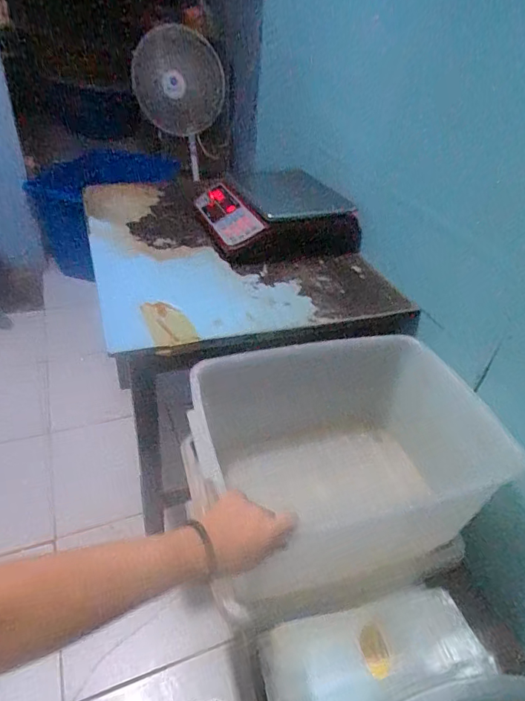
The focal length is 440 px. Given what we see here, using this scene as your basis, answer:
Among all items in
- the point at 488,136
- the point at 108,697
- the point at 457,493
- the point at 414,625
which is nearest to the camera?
the point at 414,625

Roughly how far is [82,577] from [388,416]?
2.019 ft

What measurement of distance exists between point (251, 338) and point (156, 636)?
2.558 feet

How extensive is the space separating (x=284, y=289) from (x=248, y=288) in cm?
7.4

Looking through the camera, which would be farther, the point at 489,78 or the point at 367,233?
the point at 367,233

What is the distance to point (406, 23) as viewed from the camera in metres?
0.671

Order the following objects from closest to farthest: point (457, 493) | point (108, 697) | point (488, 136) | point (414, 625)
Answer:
point (414, 625) < point (457, 493) < point (488, 136) < point (108, 697)

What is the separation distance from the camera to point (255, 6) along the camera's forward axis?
21.48 inches

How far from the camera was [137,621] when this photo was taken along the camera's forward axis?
3.410 feet

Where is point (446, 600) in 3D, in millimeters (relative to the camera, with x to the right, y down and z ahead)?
(287, 389, 678)

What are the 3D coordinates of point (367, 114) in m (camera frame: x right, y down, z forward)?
(0.211, -0.475, 0.876)

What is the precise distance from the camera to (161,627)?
1042mm

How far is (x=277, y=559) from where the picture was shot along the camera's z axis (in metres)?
0.782

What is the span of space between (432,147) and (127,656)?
131.8 cm

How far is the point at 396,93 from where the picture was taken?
0.836 meters

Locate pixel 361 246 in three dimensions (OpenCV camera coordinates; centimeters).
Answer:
(23.3, -24.6, 102.8)

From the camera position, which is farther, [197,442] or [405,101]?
[405,101]

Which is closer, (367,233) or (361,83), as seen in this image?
(361,83)

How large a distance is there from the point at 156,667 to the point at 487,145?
1342mm

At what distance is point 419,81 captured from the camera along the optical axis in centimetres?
80.5

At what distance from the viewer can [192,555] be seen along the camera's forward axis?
0.438m

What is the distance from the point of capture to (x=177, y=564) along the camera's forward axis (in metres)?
0.431

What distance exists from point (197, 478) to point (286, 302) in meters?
0.368
